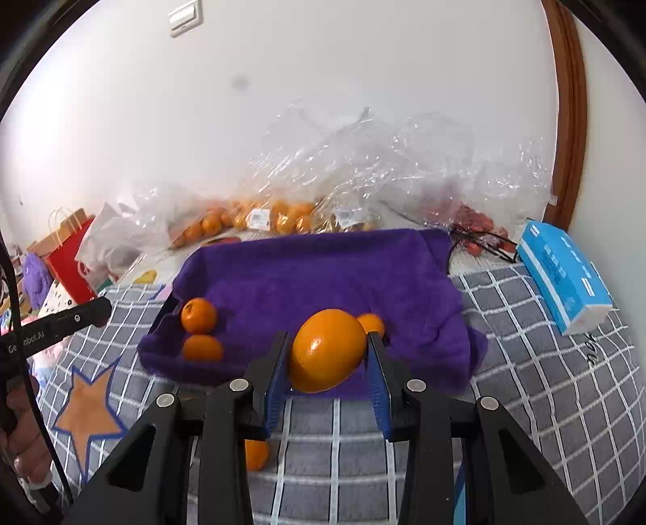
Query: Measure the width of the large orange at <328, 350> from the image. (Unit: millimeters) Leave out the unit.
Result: 42
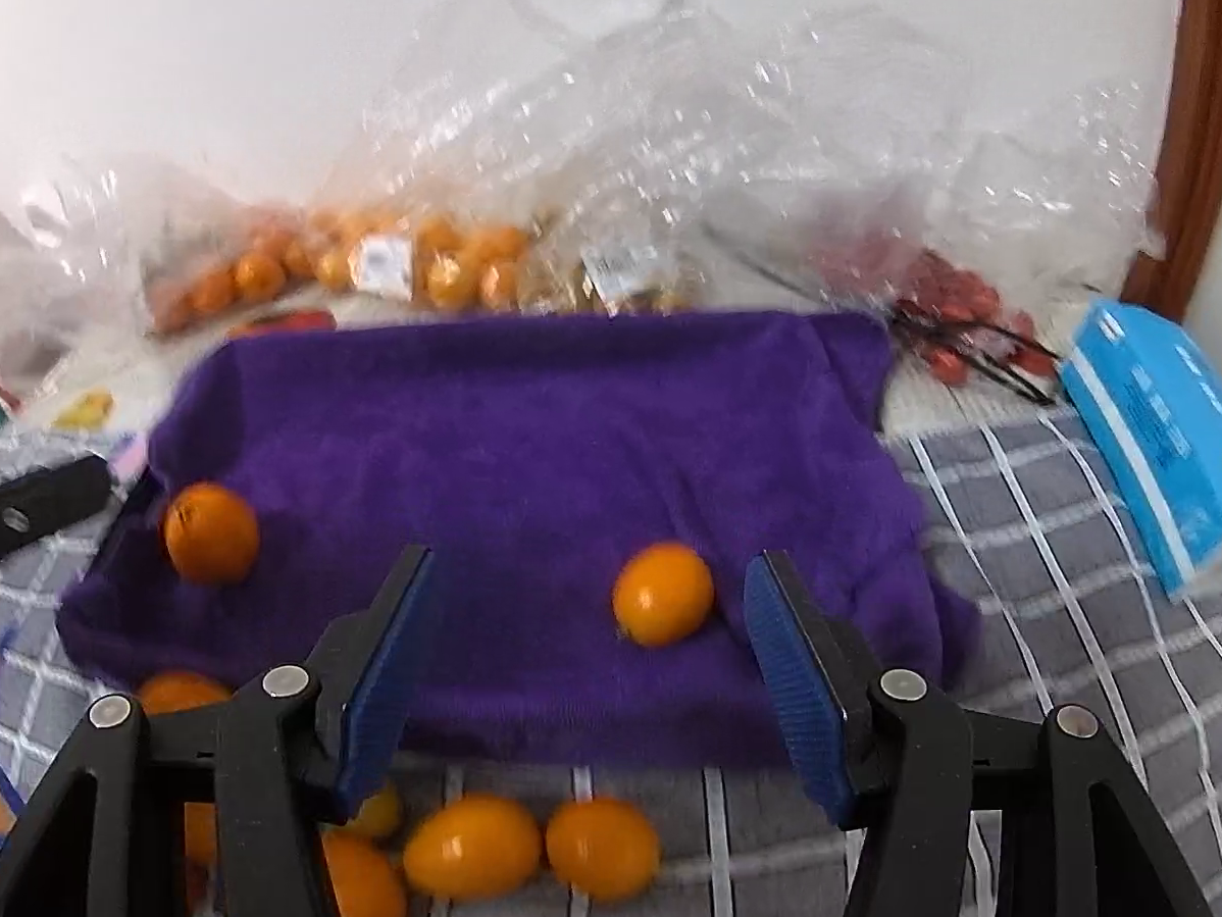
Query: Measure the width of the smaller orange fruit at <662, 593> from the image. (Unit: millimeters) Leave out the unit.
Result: 36
